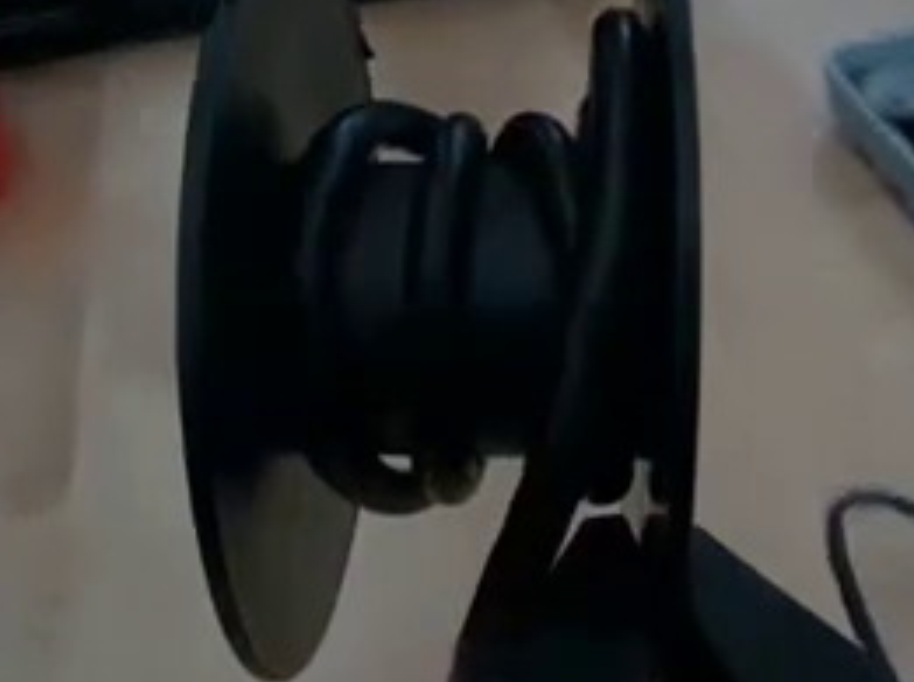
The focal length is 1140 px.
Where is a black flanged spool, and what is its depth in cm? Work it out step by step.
Pixel: (435, 285)
Edge pixels: (180, 302), (698, 302)
Apparent span = 698 - 180 = 518 px
Real span ≈ 4.4 cm
Depth = focal length * real span / apparent span = 1140 * 4.4 / 518 = 9.7 cm
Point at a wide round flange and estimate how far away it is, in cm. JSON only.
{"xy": [225, 309], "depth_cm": 9.8}
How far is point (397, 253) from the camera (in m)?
0.11
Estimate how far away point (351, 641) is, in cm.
31.5
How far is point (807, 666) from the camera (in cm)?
7.5
